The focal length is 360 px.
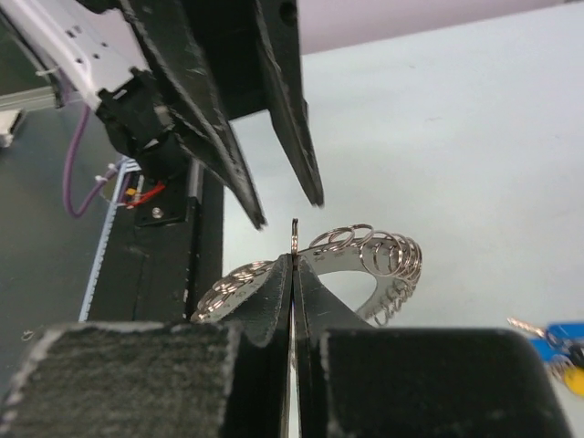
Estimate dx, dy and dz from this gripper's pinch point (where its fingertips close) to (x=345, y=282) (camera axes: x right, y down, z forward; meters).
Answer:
(0.055, 0.049, 0.240)

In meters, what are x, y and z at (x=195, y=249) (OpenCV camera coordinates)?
(-0.127, 0.035, 0.453)

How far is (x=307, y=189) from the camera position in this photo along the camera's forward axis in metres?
0.162

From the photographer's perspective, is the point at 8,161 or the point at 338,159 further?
the point at 8,161

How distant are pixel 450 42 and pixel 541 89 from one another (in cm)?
18.5

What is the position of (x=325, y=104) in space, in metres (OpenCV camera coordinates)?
(0.047, -0.189, 0.576)

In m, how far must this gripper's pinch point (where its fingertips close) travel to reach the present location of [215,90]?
0.079

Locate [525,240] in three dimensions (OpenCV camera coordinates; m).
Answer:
(0.250, 0.020, 0.385)

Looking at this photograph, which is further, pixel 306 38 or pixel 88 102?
pixel 306 38

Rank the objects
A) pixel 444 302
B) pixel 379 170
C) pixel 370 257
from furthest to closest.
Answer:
pixel 379 170 → pixel 444 302 → pixel 370 257

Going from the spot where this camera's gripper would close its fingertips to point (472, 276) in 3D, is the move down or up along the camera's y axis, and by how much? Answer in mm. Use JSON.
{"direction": "down", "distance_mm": 41}

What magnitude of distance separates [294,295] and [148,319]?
34.9 centimetres

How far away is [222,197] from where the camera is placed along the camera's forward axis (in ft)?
1.639

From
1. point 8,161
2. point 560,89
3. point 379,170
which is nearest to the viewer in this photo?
point 379,170

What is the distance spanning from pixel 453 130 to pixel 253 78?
1.302 feet

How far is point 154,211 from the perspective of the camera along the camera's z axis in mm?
483

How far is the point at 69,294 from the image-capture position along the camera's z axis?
1.428ft

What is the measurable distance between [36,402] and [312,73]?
66.8 cm

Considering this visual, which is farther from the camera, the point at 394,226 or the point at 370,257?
the point at 394,226

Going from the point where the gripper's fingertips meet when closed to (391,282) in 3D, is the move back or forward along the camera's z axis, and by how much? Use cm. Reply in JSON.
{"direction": "forward", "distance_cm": 7.7}

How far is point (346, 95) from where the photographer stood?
1.908 feet

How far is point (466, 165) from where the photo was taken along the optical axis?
458 mm

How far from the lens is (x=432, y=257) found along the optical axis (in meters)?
0.390

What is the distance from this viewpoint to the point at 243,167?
5.99 inches

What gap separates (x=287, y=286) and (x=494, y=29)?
0.724m

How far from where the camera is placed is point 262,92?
0.652 ft

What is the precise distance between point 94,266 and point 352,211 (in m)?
0.335
